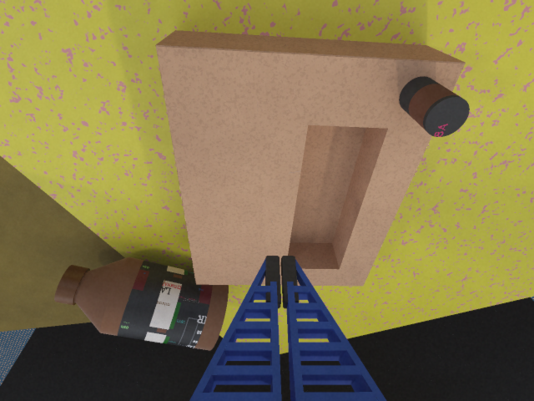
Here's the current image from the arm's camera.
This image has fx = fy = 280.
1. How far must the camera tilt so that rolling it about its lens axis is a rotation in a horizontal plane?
39°
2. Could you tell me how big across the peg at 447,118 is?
17 mm
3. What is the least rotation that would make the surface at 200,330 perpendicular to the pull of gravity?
31°
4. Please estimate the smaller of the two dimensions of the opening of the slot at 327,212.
42 mm
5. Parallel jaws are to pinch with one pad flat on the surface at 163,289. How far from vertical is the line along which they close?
78°
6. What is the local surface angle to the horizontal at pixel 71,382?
90°
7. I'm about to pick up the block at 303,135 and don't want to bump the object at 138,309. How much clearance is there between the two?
15 mm
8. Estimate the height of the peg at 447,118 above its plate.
28 mm
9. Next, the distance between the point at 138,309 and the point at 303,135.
182 mm
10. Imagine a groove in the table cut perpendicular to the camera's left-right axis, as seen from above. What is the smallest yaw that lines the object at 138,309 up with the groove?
64°
